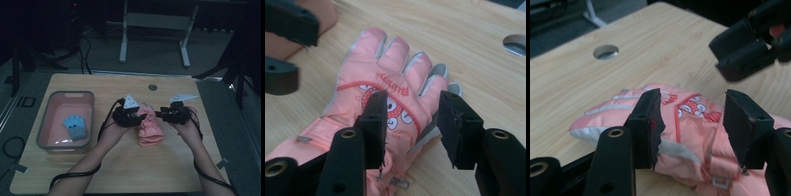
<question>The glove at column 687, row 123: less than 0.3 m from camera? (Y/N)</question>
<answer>Y</answer>
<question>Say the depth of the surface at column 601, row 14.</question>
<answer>around 1.719 m</answer>
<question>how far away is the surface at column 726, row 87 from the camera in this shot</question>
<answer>around 0.293 m</answer>
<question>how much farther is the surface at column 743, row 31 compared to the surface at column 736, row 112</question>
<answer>around 0.076 m</answer>
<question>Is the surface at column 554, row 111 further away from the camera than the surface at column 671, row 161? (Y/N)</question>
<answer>Y</answer>
